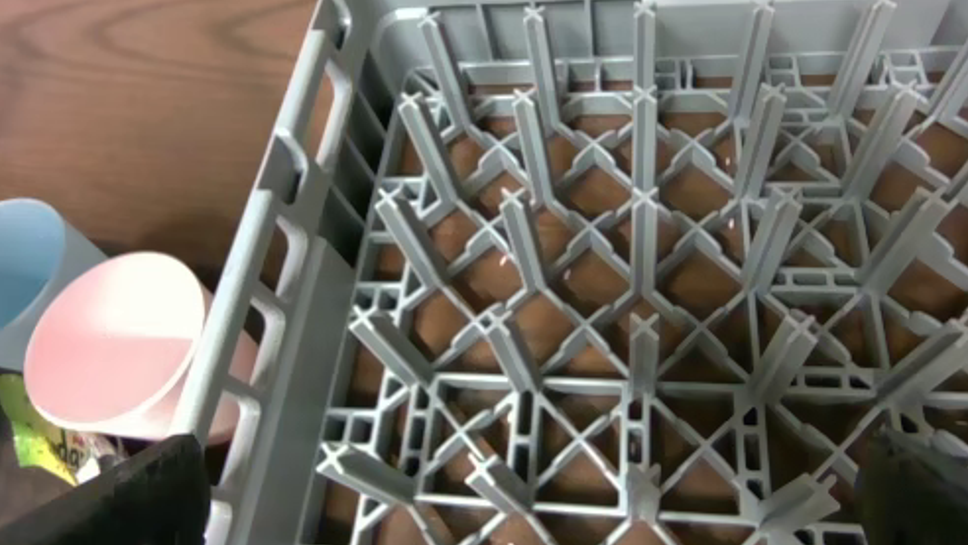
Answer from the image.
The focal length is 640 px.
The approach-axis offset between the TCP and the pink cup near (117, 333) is 15.1 cm.
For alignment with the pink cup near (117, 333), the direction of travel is left.
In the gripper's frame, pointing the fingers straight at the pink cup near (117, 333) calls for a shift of 17.3 cm to the left and 6.8 cm down.
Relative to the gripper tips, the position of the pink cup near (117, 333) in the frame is higher.
